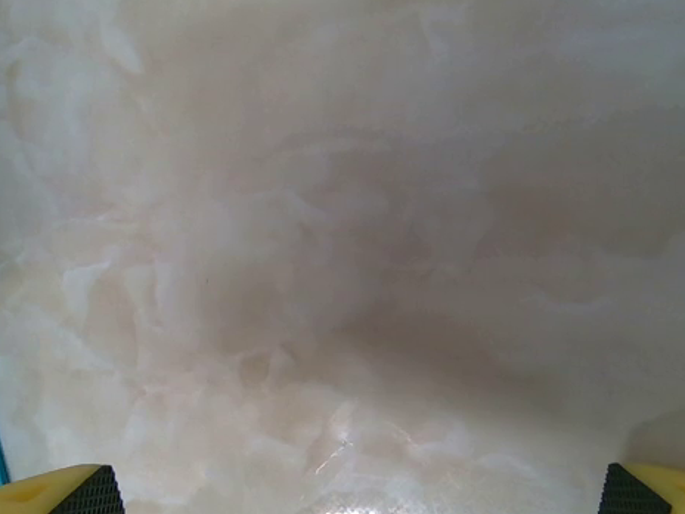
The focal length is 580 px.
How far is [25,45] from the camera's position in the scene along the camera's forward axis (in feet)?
0.55

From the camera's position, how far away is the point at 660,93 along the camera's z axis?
0.286 feet

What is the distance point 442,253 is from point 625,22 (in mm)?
47

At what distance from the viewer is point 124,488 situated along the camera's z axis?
157 mm

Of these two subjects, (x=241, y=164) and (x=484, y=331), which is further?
(x=241, y=164)

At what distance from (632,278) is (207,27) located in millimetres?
104

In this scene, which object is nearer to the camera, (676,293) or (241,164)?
(676,293)

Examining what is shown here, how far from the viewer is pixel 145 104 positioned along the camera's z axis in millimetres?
145

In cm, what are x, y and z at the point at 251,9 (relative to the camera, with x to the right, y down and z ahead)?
(-1.9, -5.3, 12.6)

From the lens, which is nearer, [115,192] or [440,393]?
[440,393]

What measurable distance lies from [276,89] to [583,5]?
0.202 feet

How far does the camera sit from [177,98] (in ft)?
0.46

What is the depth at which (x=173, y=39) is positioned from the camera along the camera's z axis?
13.9 cm

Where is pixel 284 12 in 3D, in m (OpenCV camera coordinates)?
(-0.012, -0.051, 0.122)

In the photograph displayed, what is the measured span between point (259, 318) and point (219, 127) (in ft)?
0.14

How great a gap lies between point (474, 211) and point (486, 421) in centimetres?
3.8

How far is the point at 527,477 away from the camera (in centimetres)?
10.0

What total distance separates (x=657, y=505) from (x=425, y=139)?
0.07m

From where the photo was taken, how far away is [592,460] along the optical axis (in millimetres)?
95

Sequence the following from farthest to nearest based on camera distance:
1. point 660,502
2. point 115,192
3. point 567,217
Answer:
1. point 115,192
2. point 567,217
3. point 660,502

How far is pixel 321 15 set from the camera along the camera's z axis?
0.386 feet

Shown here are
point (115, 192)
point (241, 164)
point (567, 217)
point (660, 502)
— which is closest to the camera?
point (660, 502)

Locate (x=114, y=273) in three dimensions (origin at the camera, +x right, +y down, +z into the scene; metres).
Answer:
(-0.060, 0.005, 0.154)
